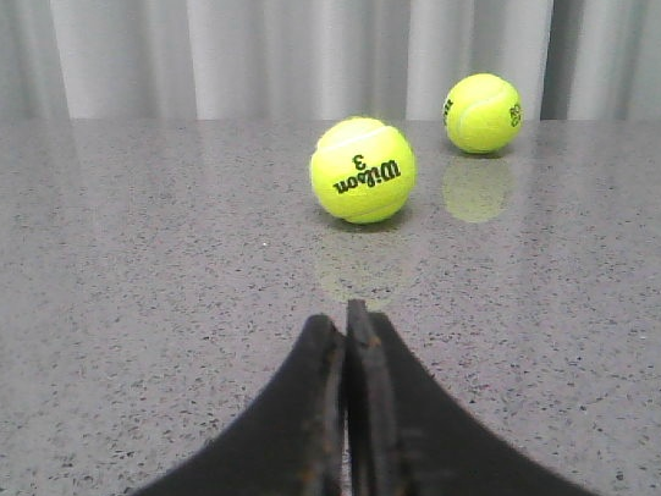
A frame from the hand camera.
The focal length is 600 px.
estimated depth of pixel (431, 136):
58.6cm.
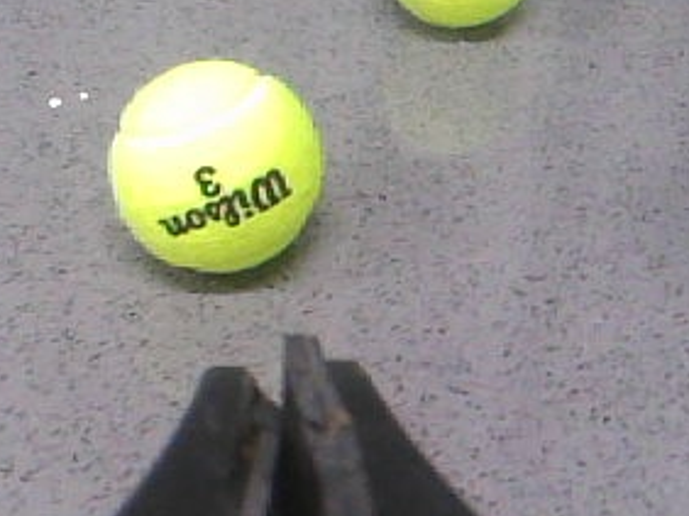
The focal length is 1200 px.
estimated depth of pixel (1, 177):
42.7cm.
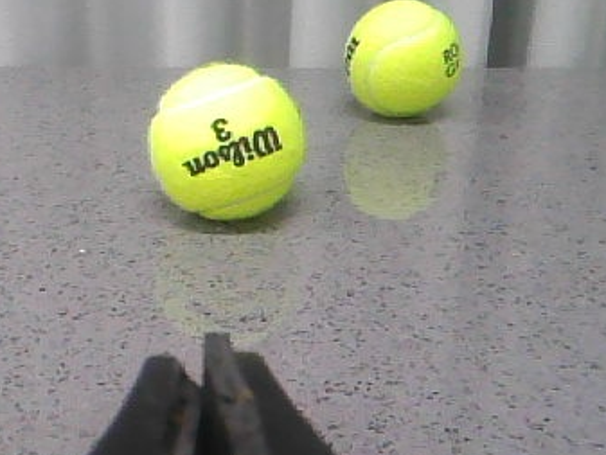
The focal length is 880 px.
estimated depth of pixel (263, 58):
65.6cm.
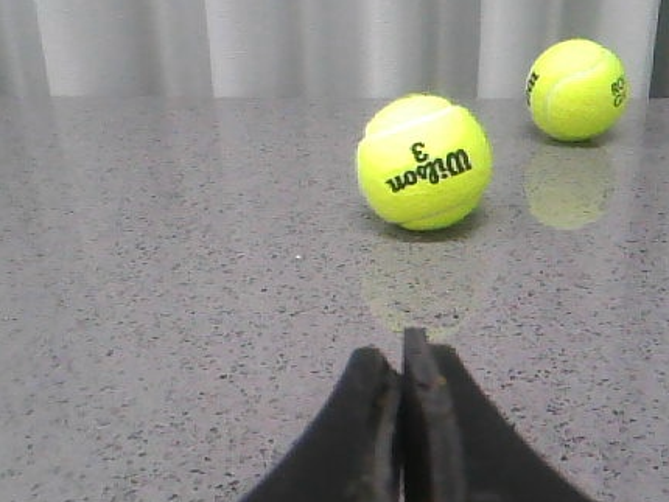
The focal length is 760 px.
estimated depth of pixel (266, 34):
63.6cm.
